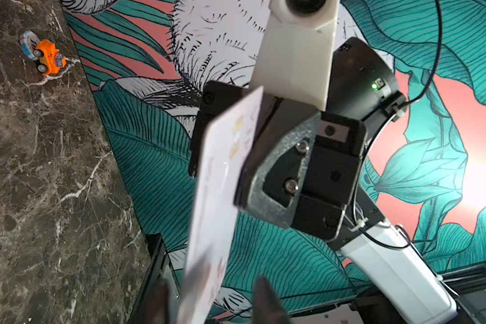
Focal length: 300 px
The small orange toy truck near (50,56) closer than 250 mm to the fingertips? Nope
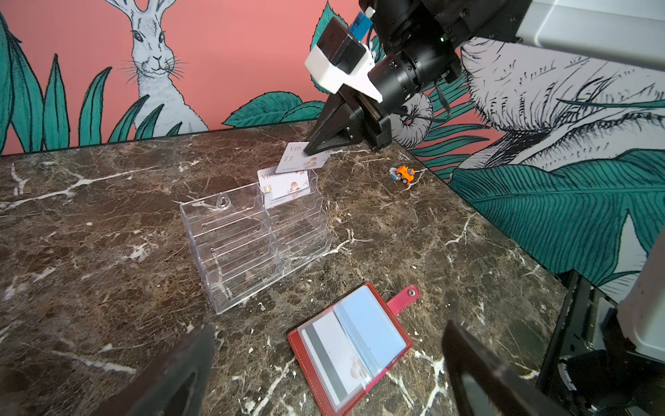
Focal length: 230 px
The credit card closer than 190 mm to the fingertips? Nope
